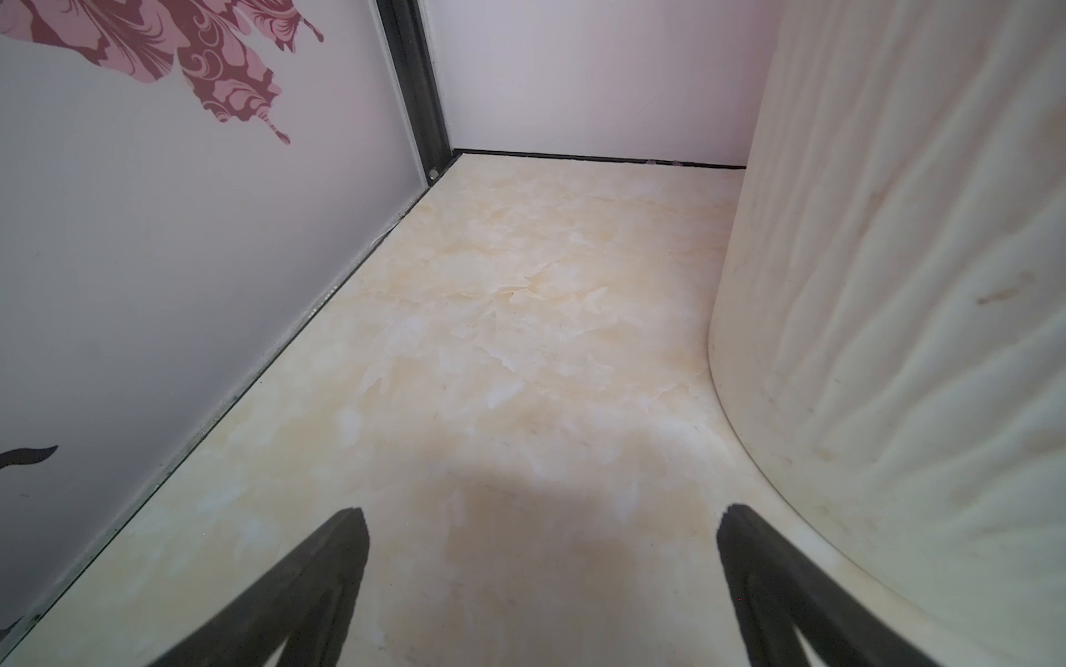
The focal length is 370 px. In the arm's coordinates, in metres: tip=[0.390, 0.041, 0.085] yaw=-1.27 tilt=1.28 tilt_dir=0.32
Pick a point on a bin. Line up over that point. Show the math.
Bin: at (894, 289)
Going straight down, the gripper lands at: (549, 606)
Gap right in the picture ≈ 0.095 m
Gap up in the picture ≈ 0.039 m
Picture right, in the arm's axes = (cos(yaw), sin(yaw)) = (cos(-1.27), sin(-1.27)) = (0.296, -0.955)
Picture up, in the arm's axes = (-sin(yaw), cos(yaw)) = (0.955, 0.296)
Move = gap right × picture right + gap up × picture up = 0.095 × (0.296, -0.955) + 0.039 × (0.955, 0.296) = (0.065, -0.079) m
Goal = tip + move = (0.390, 0.041) + (0.065, -0.079) = (0.455, -0.038) m
Length of the move = √(0.065² + (-0.079)²) = 0.102 m
Lined up already (within 0.02 m)? 0.102 ≥ 0.02, so no
